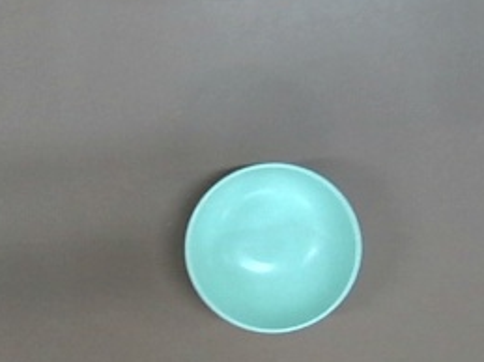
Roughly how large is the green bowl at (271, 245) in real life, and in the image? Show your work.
Actual size ≈ 14.1 cm
Opposite edges: (185, 249), (361, 249)
Size in the image = 361 - 185 = 176 px
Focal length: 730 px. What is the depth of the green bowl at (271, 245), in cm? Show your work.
Distance from the camera = focal length · actual size / size in the image = 730 · 14.1 / 176 = 58.5 cm
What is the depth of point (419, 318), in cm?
61.1
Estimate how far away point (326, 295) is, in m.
0.590
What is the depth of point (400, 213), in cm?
60.2
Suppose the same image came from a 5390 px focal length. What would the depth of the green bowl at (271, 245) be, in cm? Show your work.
Distance from the camera = focal length · actual size / size in the image = 5390 · 14.1 / 176 = 431.8 cm
